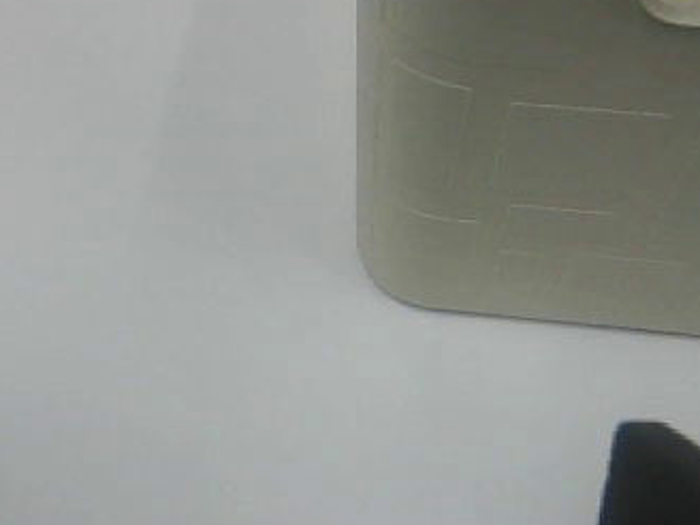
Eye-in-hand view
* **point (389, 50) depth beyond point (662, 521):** 0.21 metres
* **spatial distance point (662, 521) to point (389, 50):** 0.22 metres
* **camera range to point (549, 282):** 0.39 metres
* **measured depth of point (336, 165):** 0.46 metres
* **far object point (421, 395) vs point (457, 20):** point (421, 395)
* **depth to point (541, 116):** 0.31 metres
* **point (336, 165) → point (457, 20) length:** 0.18 metres
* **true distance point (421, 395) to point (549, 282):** 0.06 metres
